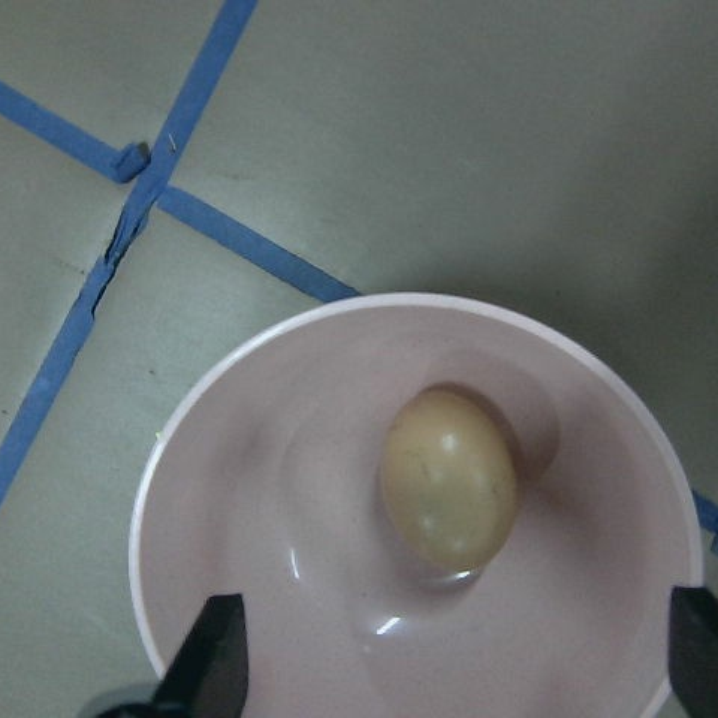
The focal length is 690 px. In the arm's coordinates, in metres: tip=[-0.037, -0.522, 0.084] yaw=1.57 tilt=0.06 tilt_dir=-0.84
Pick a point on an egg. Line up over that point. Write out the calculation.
Egg: pixel (449, 485)
Spot straight below the gripper: (447, 529)
Error right in the image ≈ 0.000 m
Error up in the image ≈ 0.013 m
Image right, in the arm's axes = (cos(yaw), sin(yaw)) = (cos(1.57), sin(1.57)) = (0.001, 1.000)
Image up, in the arm's axes = (-sin(yaw), cos(yaw)) = (-1.000, 0.001)
Move = error right × image right + error up × image up = 0.000 × (0.001, 1.000) + 0.013 × (-1.000, 0.001) = (-0.013, 0.000) m
Target = tip + move = (-0.037, -0.522) + (-0.013, 0.000) = (-0.050, -0.522) m
Distance to move = √((-0.013)² + 0.000²) = 0.013 m
Lined up before moving (within 0.02 m)? 0.013 < 0.02, so yes
